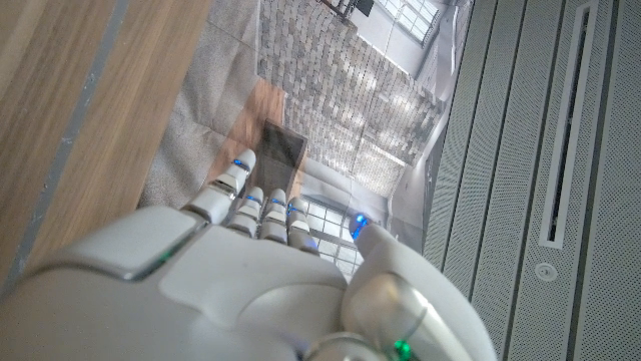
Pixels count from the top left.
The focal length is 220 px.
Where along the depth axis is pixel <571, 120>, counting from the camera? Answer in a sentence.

The camera is separated from pixel <571, 120> by 41.8 inches.

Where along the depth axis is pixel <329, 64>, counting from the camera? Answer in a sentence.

The camera is separated from pixel <329, 64> by 25.6 inches.

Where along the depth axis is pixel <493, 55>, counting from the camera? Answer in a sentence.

The camera is separated from pixel <493, 55> by 59.2 inches.

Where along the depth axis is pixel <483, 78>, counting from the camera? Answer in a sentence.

The camera is separated from pixel <483, 78> by 59.8 inches.

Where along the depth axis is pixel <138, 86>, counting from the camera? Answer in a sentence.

The camera is separated from pixel <138, 86> by 12.3 inches.

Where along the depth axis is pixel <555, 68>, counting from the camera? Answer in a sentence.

The camera is separated from pixel <555, 68> by 46.4 inches.

